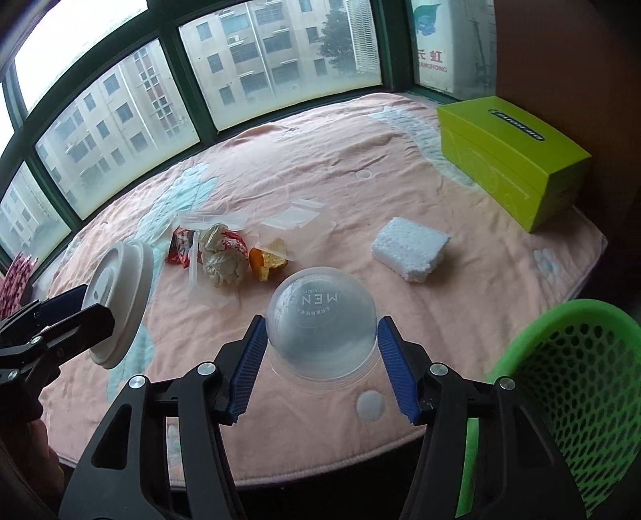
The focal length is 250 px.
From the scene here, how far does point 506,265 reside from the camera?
0.202m

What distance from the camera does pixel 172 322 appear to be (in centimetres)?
24.5

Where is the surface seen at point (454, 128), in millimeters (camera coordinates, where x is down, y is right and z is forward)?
(-185, 188, 278)

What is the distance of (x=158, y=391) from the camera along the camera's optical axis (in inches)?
2.45

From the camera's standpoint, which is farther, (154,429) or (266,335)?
(266,335)

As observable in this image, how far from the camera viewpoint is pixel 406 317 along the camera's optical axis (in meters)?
0.198

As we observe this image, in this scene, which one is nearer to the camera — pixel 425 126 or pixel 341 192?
pixel 341 192

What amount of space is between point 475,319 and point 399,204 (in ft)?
0.551

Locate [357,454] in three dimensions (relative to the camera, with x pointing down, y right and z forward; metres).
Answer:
(0.141, 0.025, 0.135)

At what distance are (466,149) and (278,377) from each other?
0.358 m

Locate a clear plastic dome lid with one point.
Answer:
(323, 320)

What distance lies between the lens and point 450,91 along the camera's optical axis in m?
0.701

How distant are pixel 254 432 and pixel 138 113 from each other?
0.796 metres

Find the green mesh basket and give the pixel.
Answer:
[581, 384]

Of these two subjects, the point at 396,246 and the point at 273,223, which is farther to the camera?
the point at 273,223

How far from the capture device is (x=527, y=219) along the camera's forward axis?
0.698 ft

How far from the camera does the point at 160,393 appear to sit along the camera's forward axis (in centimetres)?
6.2

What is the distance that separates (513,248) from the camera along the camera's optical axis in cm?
21.0

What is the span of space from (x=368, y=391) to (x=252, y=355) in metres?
0.114
